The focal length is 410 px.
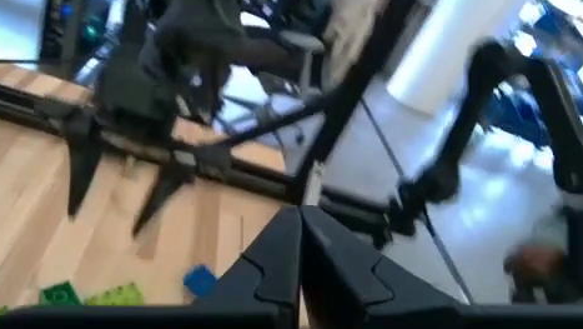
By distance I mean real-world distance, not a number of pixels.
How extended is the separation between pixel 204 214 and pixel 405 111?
4159 millimetres

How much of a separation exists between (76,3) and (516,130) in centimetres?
428.1

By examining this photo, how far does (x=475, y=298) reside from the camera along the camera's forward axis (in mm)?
2305

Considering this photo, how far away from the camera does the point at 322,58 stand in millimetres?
2310

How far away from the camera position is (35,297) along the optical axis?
0.436m

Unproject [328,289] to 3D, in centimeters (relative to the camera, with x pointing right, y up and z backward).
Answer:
(0.7, -2.3, -7.6)

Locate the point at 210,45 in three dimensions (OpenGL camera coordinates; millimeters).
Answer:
(-69, 100, -336)

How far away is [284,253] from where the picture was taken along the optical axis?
0.077m

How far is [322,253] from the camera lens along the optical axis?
7.9 cm

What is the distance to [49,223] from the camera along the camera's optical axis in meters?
0.520

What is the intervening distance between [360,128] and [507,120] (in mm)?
1779

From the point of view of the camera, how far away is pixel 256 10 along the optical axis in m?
2.137

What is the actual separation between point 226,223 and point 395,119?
3.779 meters

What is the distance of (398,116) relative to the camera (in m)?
4.335

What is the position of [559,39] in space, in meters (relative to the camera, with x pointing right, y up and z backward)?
(2.835, 1.324, -4.397)

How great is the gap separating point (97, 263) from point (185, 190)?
0.700 ft

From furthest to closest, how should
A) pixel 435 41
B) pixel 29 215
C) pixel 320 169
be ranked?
pixel 435 41 > pixel 320 169 > pixel 29 215

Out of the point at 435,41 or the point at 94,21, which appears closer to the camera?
the point at 94,21

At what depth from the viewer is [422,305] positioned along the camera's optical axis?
59 millimetres

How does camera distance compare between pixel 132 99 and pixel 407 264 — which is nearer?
pixel 132 99

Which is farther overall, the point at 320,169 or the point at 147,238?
the point at 320,169

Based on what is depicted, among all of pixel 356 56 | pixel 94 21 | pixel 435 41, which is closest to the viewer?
pixel 356 56

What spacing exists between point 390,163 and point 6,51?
2.827 meters
